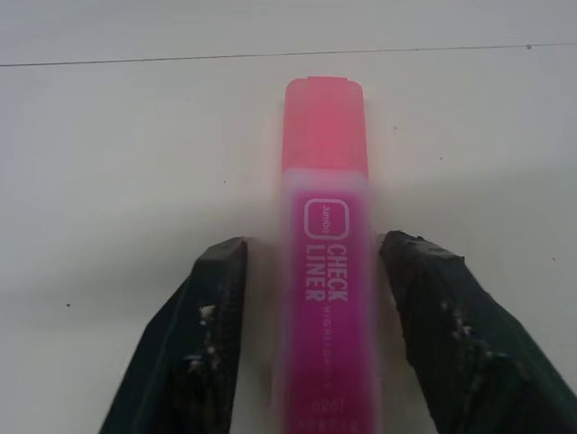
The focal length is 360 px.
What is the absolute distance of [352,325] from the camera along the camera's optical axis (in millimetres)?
82

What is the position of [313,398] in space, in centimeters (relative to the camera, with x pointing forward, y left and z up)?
(7.6, -0.5, -3.8)

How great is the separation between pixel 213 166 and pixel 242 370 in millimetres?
63

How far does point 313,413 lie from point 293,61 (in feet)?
0.40

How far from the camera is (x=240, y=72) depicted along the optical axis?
13.8cm

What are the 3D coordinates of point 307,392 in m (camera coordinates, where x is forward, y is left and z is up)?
(0.076, -0.004, -0.037)

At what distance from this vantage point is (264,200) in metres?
0.11

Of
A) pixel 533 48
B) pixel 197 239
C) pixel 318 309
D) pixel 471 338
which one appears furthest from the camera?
pixel 533 48

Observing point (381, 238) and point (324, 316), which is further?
point (381, 238)

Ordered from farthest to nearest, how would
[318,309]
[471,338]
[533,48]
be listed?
[533,48] > [318,309] > [471,338]

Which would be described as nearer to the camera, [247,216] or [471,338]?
[471,338]

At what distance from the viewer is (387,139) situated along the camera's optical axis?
12.6 centimetres

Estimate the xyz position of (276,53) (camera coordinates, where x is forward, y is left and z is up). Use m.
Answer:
(0.143, 0.005, 0.065)

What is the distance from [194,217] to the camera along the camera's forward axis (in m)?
0.11

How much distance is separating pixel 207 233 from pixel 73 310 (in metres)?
0.04

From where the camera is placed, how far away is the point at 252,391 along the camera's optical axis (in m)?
0.09

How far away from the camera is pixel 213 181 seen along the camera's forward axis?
116 mm

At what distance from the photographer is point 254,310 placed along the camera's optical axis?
9.9 centimetres

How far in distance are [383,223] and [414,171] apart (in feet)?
0.08

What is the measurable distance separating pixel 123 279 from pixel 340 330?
6.1 cm

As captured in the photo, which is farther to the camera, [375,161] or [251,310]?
[375,161]

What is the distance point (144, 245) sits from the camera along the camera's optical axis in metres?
0.10
